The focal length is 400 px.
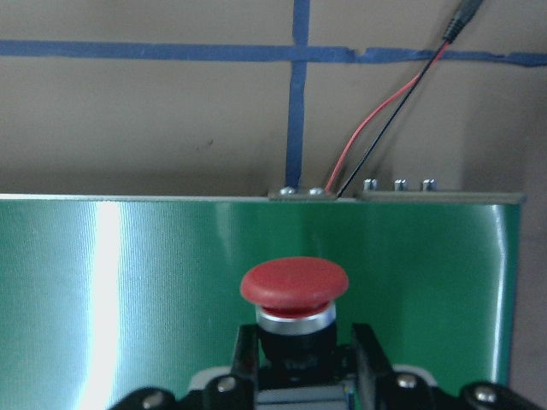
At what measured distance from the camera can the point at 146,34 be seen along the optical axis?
0.826 ft

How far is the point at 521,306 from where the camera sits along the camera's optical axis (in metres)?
0.26

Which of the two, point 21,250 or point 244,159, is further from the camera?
point 244,159

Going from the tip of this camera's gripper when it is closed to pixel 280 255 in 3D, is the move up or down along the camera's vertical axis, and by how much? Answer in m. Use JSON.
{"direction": "up", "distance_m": 0.033}

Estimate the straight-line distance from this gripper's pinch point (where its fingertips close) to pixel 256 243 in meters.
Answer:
0.06

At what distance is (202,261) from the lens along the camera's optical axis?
0.20 meters

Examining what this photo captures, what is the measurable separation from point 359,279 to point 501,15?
18.8 cm

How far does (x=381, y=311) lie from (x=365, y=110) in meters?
0.13

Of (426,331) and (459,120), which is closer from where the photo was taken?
(426,331)

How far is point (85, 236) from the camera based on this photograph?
19.7 cm

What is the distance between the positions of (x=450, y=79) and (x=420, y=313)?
0.15 metres

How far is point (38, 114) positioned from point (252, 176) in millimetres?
147

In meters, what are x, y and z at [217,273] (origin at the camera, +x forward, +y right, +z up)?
(0.198, -0.028, -0.034)

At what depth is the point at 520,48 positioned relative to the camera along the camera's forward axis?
0.24 meters

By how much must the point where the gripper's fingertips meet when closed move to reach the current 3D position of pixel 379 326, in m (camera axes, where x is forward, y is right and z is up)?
(0.038, 0.040, -0.003)

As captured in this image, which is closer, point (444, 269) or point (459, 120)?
point (444, 269)

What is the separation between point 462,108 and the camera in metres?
0.25

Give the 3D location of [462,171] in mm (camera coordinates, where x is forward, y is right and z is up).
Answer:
(254, 121, 23)

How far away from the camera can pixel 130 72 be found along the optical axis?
25.5 centimetres

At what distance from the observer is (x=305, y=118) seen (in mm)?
255

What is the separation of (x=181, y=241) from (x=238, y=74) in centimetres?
11.9

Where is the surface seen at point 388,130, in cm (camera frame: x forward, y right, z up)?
(25.4, 7.3, 4.9)

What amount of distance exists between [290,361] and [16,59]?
257mm

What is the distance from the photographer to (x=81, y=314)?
0.20 m

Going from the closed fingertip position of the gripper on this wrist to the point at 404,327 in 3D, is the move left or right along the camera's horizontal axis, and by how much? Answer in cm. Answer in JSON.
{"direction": "right", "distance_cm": 5.3}
